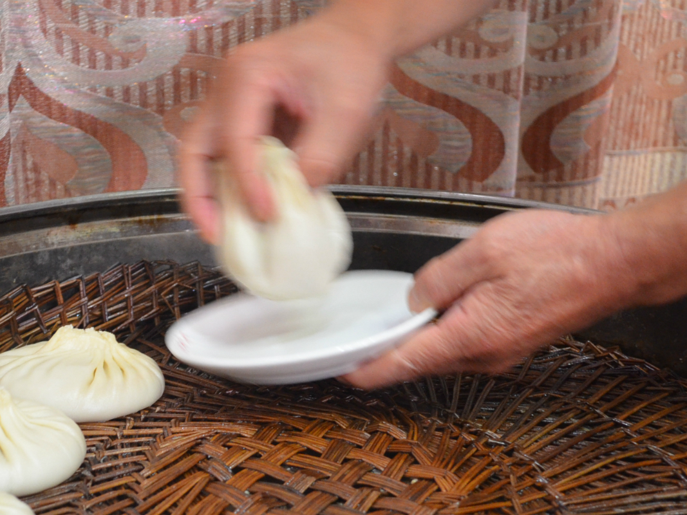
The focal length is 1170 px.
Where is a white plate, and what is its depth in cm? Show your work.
Pixel: (299, 331)
Opposite edges: (171, 352), (434, 311)
Size in pixels = sqrt((434 - 171)^2 + (352 - 311)^2) = 266 px
Actual size ≈ 13.1 cm
Distance from the camera = focal length * actual size / size in pixels = 1170 * 13.1 / 266 = 57.6 cm
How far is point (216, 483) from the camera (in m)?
0.514
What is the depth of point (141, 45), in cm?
72.9
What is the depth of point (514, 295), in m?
0.522
